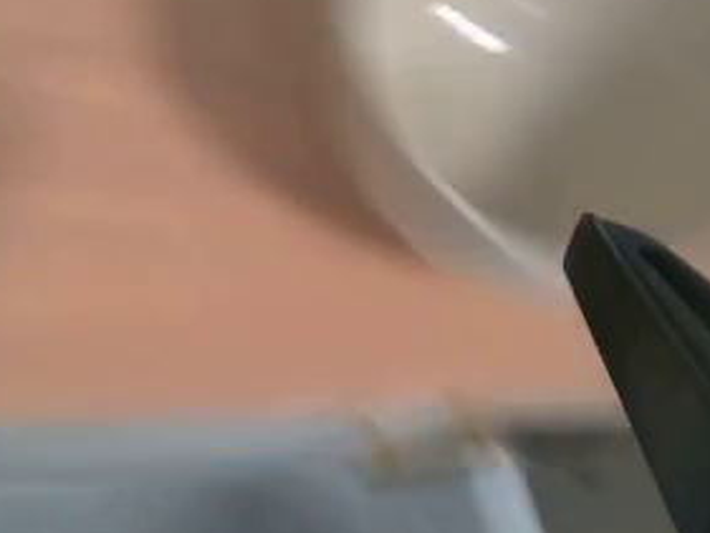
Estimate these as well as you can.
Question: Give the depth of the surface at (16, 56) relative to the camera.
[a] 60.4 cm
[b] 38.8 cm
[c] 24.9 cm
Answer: c

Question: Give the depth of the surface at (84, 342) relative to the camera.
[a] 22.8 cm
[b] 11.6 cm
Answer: a

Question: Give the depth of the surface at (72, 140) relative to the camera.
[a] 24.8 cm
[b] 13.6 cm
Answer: a

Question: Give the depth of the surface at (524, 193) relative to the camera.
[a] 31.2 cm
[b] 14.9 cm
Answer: a

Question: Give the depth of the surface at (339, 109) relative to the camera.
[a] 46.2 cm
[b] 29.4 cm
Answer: b

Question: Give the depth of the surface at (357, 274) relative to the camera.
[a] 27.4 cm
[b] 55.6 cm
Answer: a

